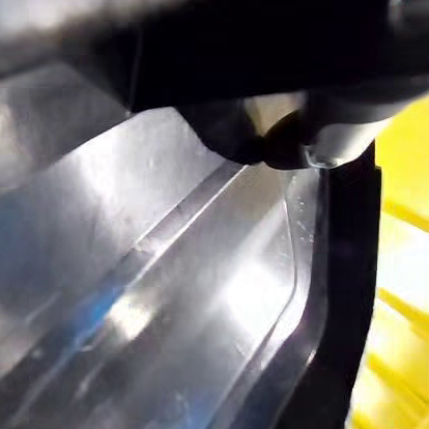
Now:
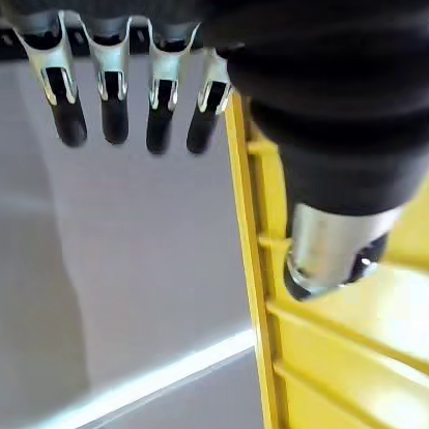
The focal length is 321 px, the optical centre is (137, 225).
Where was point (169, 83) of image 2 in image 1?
moved
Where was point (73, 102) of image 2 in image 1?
moved
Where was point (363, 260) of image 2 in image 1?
moved
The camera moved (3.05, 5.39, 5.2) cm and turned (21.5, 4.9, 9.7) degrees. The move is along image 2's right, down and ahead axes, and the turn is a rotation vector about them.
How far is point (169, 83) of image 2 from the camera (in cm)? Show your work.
In image 1: it moved, so can't triangulate
Depth by eye ≈ 15.6 cm
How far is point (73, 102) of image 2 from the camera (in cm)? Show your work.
In image 1: it moved, so can't triangulate
Depth by eye ≈ 13.9 cm
